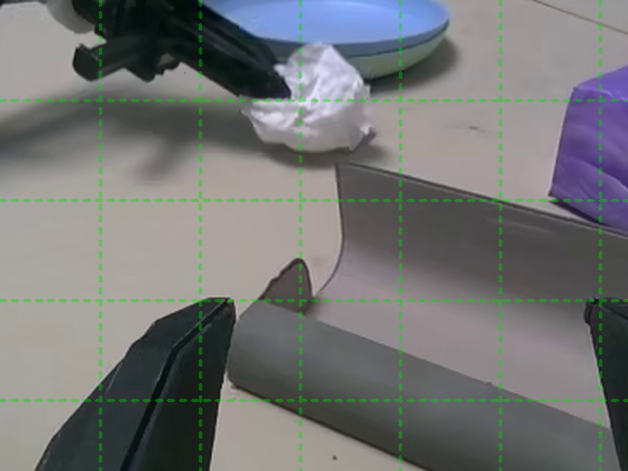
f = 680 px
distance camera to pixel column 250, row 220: 333 millimeters
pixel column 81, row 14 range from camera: 374 millimeters
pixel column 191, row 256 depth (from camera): 309 millimeters
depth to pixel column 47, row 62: 517 millimeters
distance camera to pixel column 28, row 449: 220 millimeters
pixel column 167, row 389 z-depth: 94 millimeters
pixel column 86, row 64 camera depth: 348 millimeters
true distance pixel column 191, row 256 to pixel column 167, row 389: 218 millimeters
